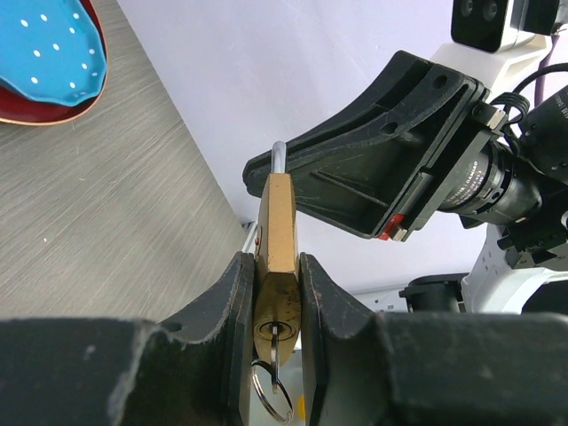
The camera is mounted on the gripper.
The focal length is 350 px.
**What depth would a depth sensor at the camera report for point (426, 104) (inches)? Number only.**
6.8

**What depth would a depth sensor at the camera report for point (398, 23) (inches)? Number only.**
22.4

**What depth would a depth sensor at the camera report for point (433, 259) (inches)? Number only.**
32.8

